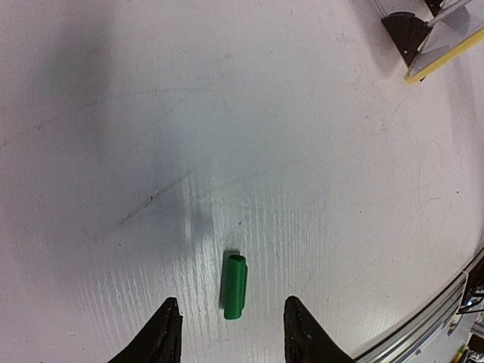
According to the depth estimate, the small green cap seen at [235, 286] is 15 centimeters from the camera.
